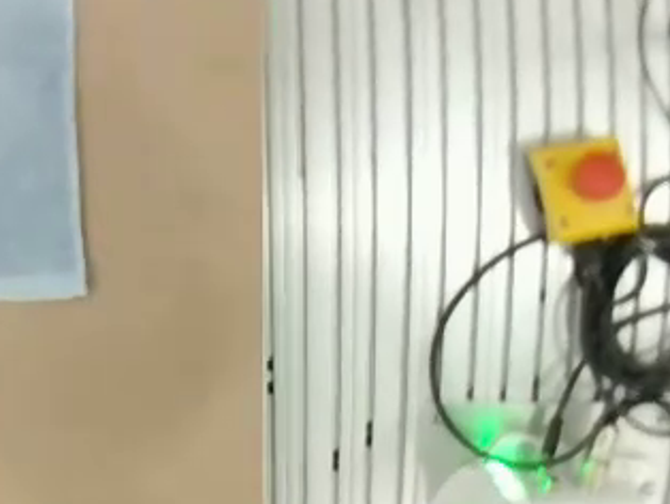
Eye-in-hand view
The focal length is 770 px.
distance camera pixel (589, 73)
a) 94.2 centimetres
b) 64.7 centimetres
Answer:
b
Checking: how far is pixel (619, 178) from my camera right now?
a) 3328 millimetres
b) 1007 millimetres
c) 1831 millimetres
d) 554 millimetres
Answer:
d
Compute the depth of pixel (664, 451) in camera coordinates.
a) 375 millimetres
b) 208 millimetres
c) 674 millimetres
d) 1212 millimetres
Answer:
c
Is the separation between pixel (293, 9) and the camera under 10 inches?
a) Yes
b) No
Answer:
b
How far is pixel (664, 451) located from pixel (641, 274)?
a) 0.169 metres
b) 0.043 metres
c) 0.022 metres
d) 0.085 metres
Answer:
a
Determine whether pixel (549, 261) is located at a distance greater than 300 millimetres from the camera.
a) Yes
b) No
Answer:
a
